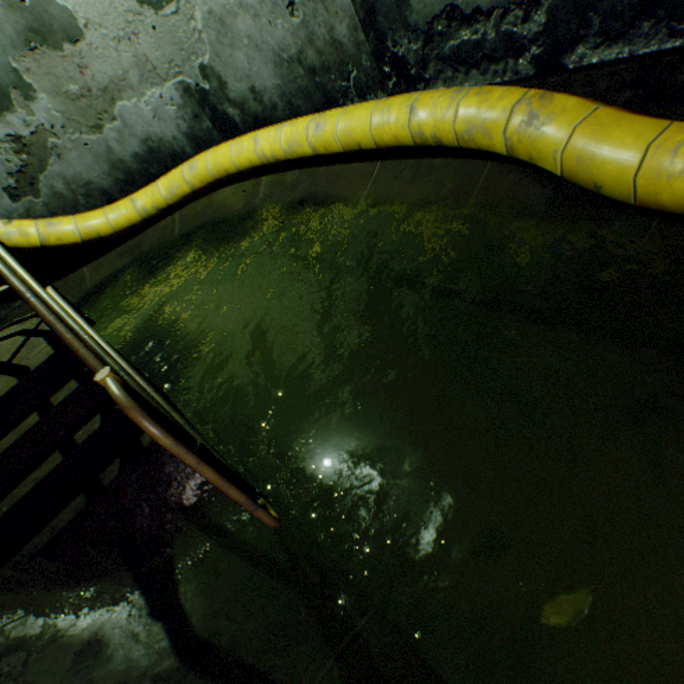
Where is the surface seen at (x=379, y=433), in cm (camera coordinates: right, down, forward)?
(21, 51, 245)

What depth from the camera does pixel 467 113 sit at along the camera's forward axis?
3.02 meters

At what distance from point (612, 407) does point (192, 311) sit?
13.3 feet

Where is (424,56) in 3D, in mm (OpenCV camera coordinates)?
(652, -2241, 3535)

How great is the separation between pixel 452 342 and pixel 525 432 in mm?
784

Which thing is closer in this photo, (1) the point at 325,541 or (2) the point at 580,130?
(1) the point at 325,541

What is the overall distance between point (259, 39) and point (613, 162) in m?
3.87

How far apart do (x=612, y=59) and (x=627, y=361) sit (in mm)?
1888

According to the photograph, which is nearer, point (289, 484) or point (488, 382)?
point (488, 382)

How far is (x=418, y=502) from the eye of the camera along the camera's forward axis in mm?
2060

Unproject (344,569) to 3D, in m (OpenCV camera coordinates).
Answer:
(0.02, 1.03, 2.00)

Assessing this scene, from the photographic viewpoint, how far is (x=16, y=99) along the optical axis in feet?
18.9

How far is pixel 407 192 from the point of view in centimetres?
380

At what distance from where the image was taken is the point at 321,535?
7.16 feet

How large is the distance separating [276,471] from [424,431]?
0.92 meters

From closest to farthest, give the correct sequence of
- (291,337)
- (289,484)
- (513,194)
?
(289,484), (513,194), (291,337)

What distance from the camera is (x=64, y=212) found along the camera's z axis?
21.6ft

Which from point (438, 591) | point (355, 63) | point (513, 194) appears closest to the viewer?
point (438, 591)

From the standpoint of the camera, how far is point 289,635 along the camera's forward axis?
1769mm

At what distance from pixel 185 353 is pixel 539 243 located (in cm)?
315

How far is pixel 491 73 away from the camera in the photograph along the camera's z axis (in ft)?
10.6

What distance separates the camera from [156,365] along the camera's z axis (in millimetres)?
4319

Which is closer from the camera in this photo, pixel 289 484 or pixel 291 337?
pixel 289 484
